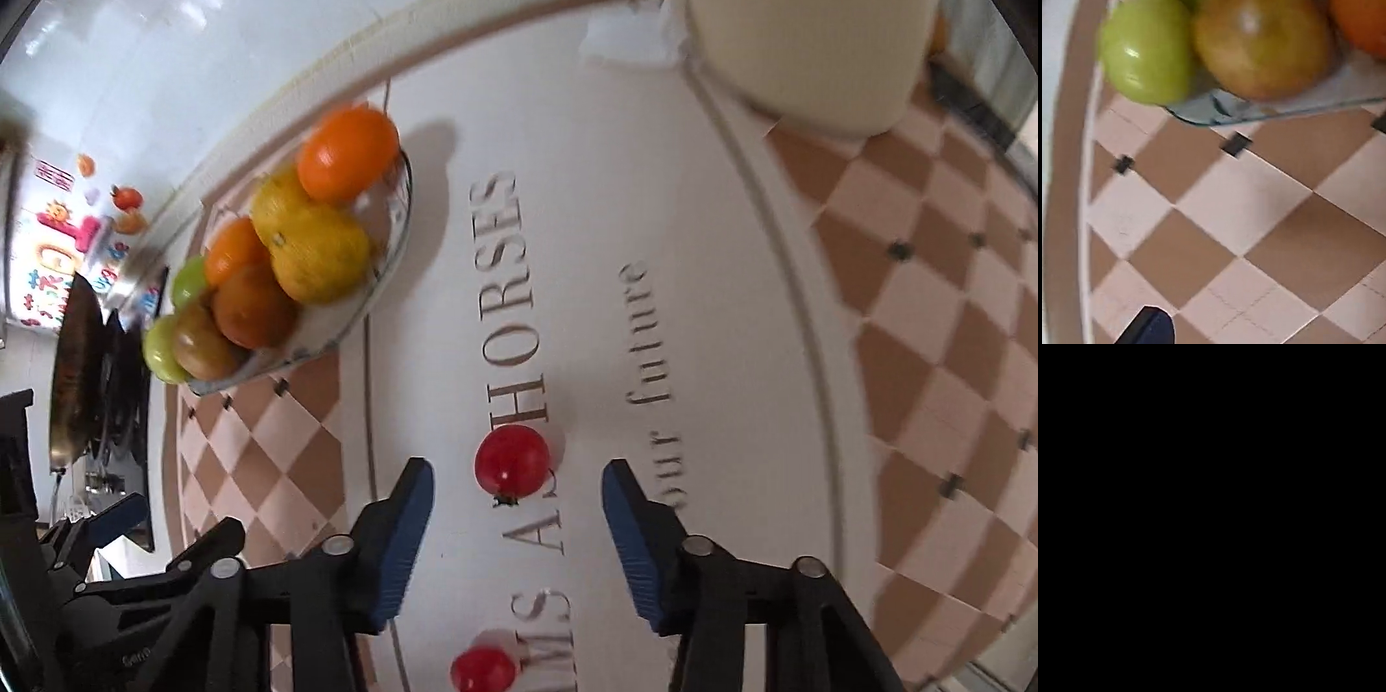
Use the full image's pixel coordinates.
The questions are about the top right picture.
Measured from the camera, the spot at pixel 1079,33 is 33 cm away.
Out of the checkered mat at 1307,244 and the spot at pixel 1225,153, the one further from the camera is the spot at pixel 1225,153.
Straight-line distance, the checkered mat at 1307,244 to the spot at pixel 1320,169: 4 cm.
From the viewpoint of this photo, the spot at pixel 1320,169 is 19 cm away.
The distance from the camera to the spot at pixel 1052,35 is 35 cm.
From where the picture was taken, the spot at pixel 1182,129 is about 24 cm away.
